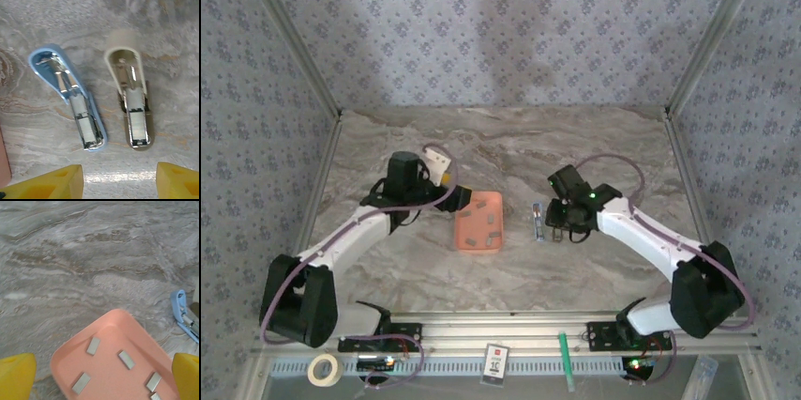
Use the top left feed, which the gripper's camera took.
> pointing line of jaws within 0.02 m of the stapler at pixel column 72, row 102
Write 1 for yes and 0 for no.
0
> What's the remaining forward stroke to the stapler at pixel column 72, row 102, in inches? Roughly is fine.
4 in
